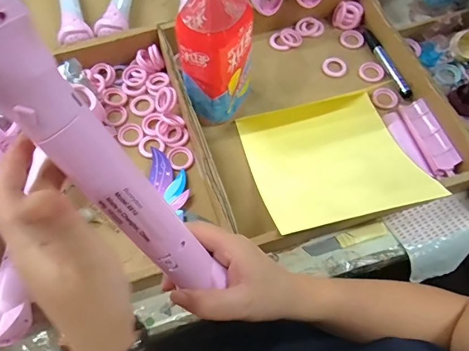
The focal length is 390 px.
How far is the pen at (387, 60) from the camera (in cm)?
61.9
